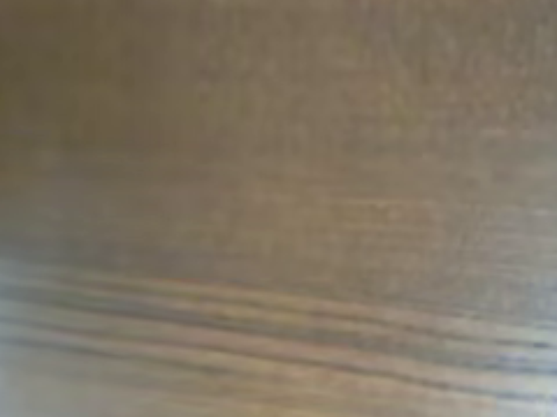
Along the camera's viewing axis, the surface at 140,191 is 29.2 cm out.
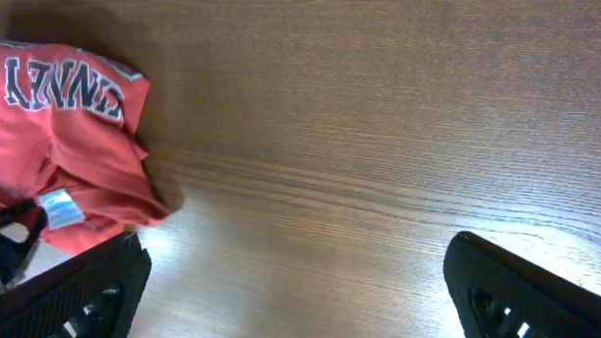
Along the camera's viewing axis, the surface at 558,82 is 22.0 cm out.
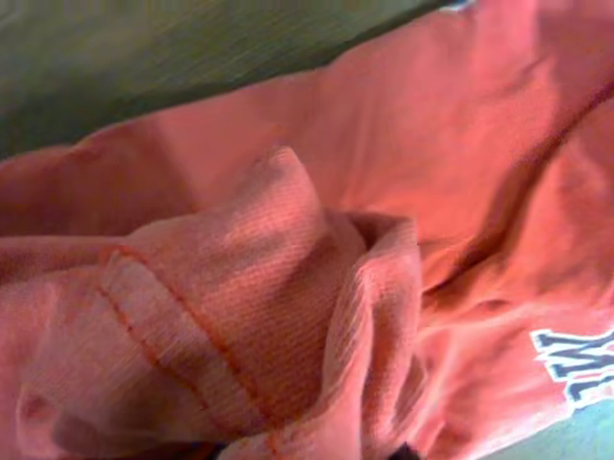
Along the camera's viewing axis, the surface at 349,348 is 7.1 cm out.
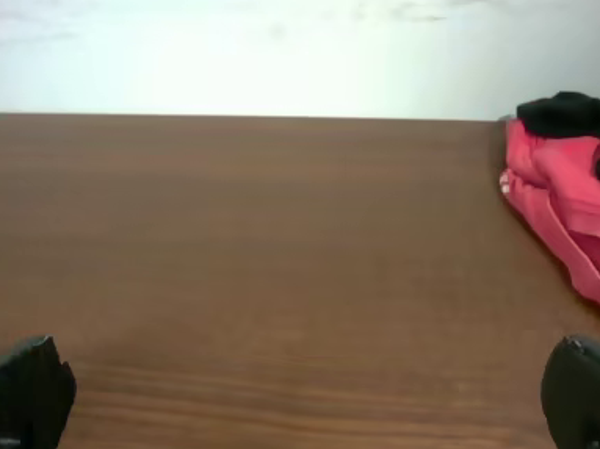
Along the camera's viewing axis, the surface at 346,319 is 33.9 cm out.
